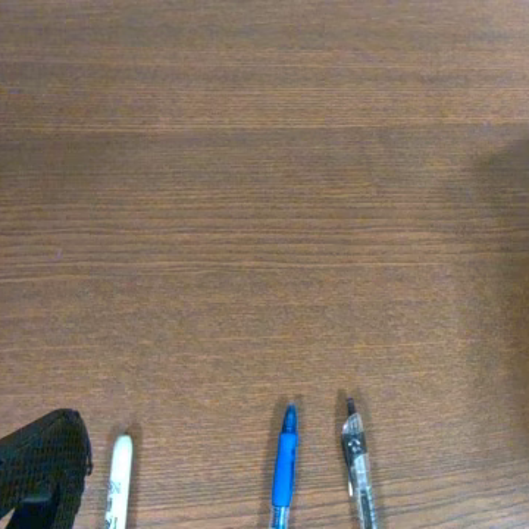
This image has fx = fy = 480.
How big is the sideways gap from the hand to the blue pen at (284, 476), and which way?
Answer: left: 24 millimeters
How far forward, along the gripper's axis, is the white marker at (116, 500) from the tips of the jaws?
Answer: 114 millimeters
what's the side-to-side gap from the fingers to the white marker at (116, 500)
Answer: left: 121 millimeters
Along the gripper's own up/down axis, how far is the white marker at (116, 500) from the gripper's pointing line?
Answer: down: 170 millimeters
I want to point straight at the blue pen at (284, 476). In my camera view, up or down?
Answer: down
